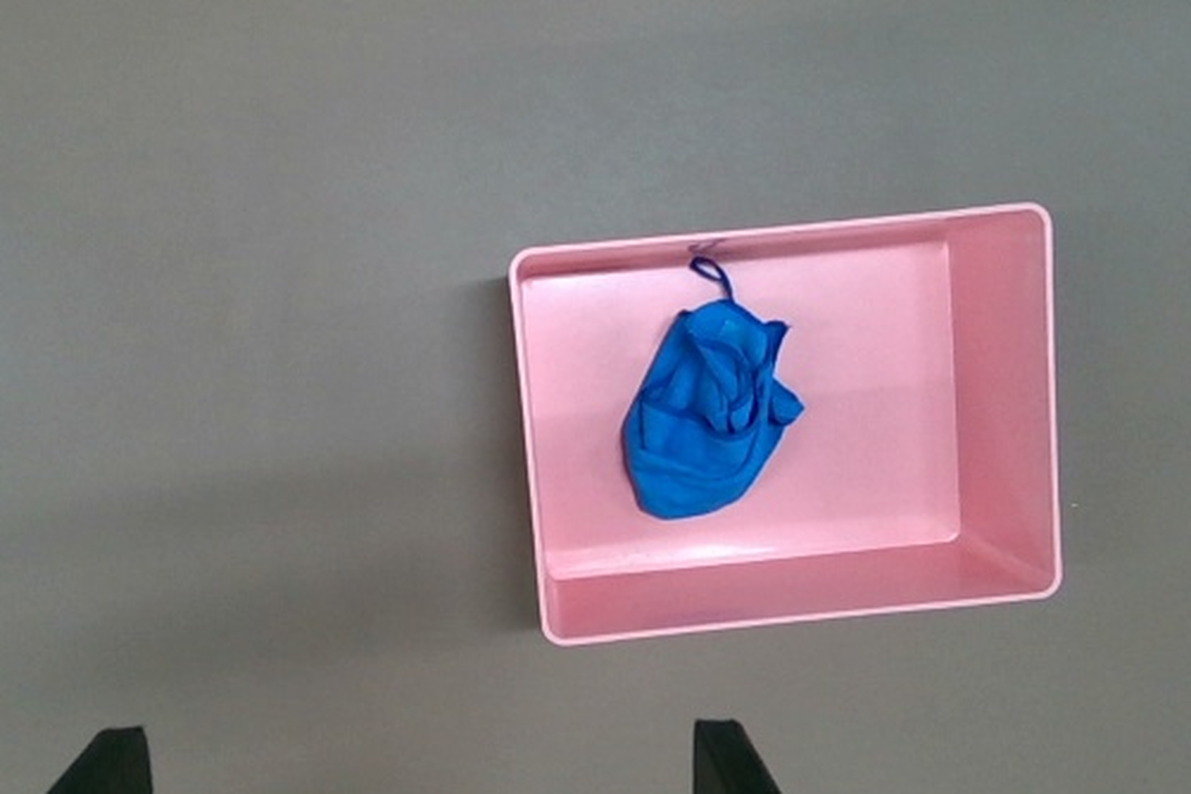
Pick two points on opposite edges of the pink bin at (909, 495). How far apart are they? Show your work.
Actual span ≈ 33.3 cm
Edges: (528, 448), (1053, 400)
Span in pixels = √((1053 − 528)² + (448 − 400)²) = 527 px
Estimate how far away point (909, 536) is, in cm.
65.8
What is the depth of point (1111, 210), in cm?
63.6
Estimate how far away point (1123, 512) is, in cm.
65.9
